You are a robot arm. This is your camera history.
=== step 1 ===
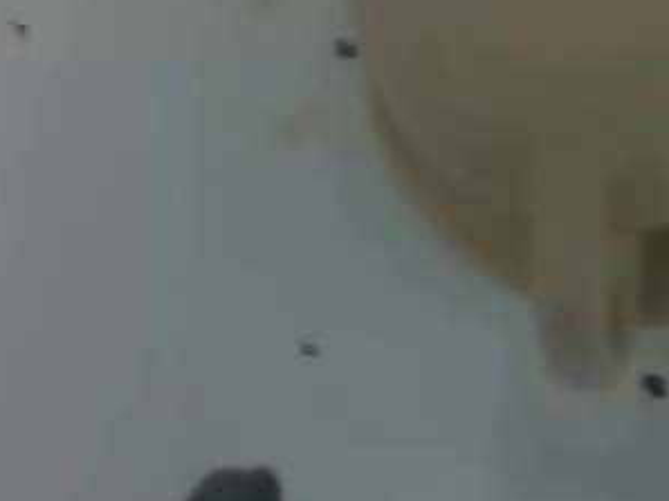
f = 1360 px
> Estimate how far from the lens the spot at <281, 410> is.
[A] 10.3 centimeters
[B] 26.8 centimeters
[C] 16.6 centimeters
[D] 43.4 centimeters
B
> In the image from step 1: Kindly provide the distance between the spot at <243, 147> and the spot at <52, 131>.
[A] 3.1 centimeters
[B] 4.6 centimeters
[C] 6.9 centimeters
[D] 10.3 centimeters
B
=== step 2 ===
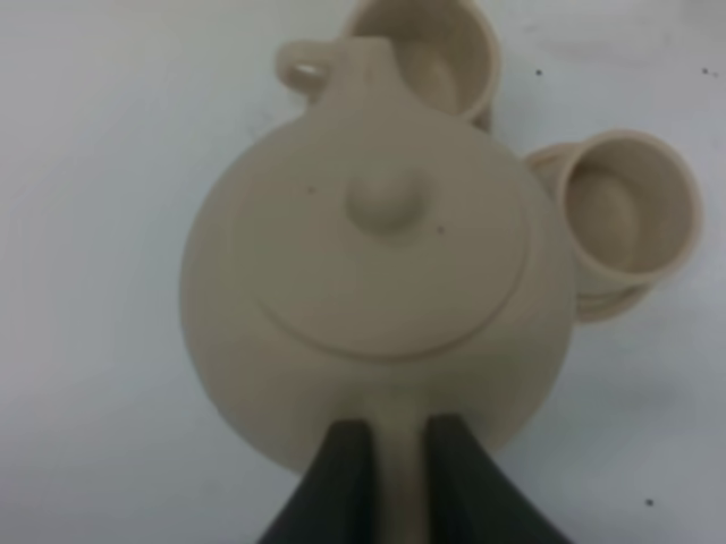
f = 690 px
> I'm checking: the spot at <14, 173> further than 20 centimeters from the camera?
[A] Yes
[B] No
A
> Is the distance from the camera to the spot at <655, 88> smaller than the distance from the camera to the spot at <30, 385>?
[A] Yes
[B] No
B
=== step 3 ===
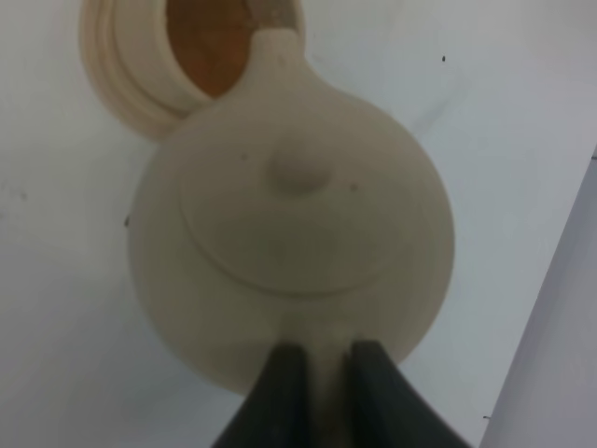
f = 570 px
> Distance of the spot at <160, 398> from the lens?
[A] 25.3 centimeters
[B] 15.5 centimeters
A
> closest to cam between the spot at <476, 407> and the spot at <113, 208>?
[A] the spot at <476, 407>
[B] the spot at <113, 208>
B
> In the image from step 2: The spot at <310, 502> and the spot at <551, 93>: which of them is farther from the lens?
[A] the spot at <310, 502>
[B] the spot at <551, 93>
B
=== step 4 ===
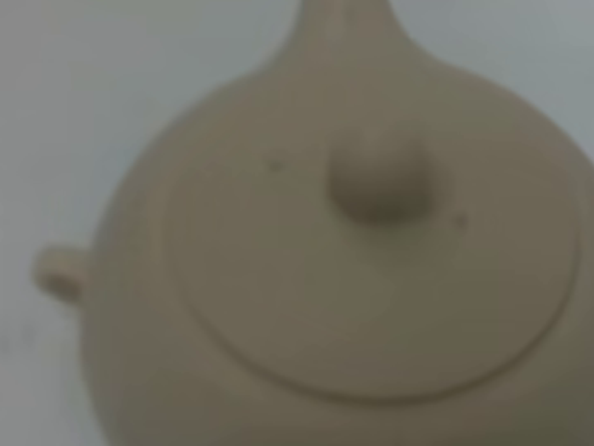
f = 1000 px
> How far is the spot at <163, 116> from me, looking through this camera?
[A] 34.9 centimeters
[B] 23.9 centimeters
A
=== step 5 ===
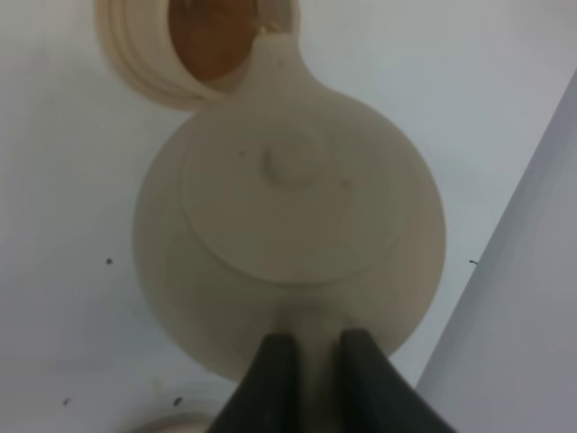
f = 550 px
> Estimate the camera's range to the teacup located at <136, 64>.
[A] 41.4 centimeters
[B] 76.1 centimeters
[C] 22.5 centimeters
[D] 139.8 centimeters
C
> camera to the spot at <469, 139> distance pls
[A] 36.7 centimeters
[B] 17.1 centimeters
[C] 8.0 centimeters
A
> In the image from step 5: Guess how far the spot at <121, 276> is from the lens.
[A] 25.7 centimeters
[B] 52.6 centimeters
A
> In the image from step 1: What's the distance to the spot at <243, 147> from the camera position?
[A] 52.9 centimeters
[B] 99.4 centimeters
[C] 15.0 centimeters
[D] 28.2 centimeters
D
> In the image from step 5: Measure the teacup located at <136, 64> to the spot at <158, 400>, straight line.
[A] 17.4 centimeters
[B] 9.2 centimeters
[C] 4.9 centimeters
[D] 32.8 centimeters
A
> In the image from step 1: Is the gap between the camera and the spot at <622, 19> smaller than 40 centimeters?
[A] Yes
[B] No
A
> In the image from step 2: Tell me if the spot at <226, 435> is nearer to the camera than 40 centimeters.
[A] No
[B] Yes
B
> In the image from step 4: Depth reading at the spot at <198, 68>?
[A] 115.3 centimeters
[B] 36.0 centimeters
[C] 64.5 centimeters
B
